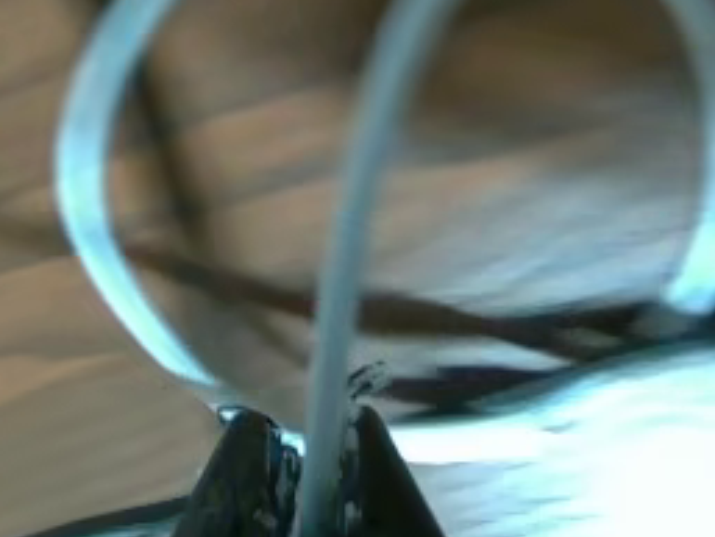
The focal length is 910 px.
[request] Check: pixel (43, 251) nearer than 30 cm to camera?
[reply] Yes.
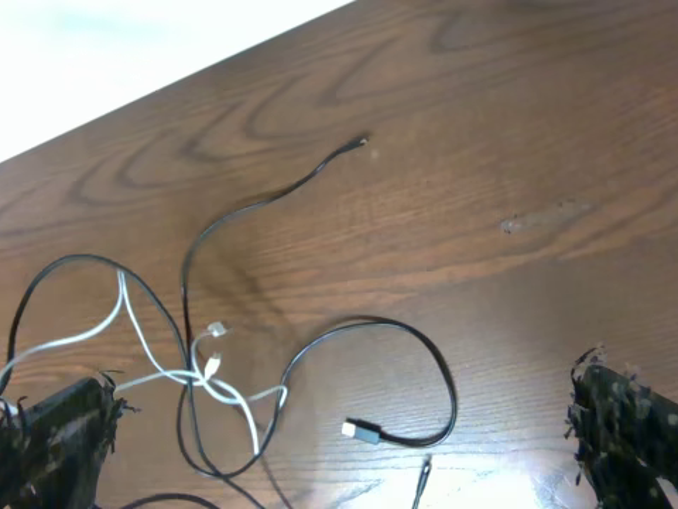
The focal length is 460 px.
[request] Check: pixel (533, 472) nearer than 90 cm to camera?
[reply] Yes.
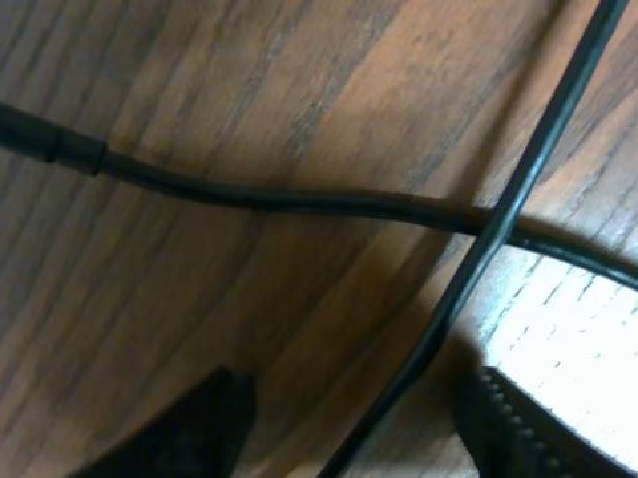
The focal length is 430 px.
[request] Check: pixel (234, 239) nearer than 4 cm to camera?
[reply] No.
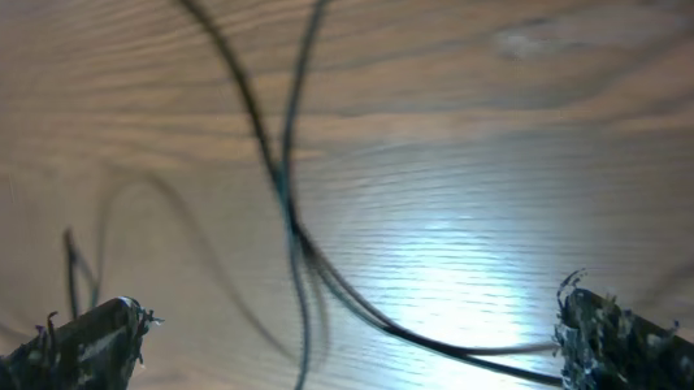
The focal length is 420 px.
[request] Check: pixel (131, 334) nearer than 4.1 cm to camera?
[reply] No.
